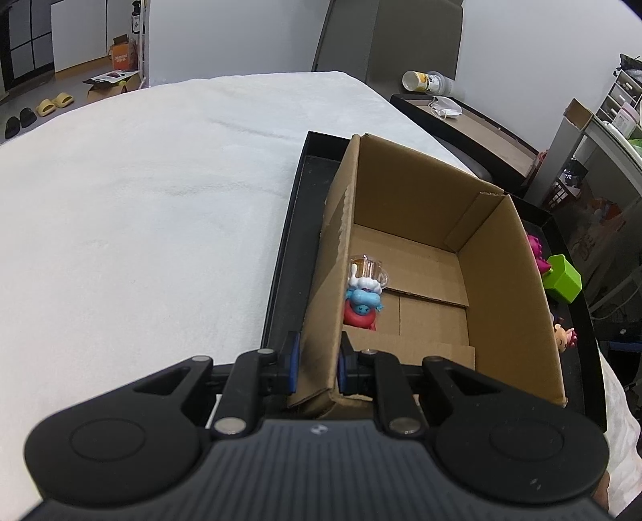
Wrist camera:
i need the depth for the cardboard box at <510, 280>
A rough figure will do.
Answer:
Maybe 8 in.
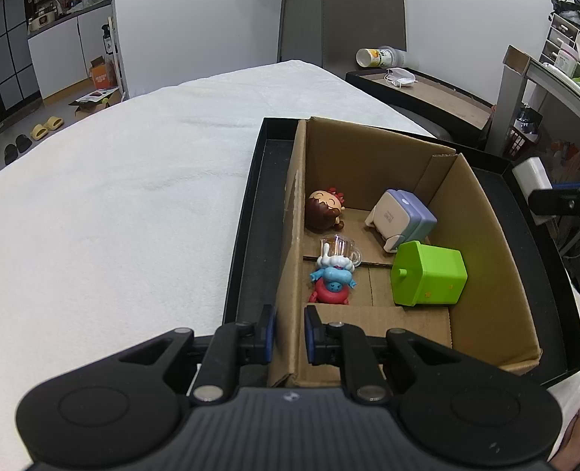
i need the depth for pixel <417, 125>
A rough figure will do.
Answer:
Maybe 18 in.
